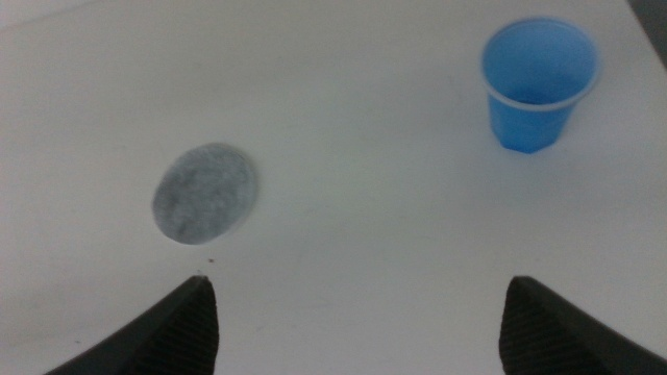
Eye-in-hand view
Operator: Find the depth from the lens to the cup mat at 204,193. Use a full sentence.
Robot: From where the picture was taken, the cup mat at 204,193 is about 39.3 centimetres away.
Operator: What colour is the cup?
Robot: The cup is blue.
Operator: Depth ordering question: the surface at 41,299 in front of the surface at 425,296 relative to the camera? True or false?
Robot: False.
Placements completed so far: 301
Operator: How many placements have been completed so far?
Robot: 301 placements
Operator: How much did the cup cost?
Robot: The photo can't tell.
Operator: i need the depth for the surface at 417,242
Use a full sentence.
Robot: Seen from the camera, the surface at 417,242 lies at a depth of 33.5 centimetres.
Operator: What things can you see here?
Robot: I can see a cup, a round grey disc and two dark gripper fingers on a pale surface.
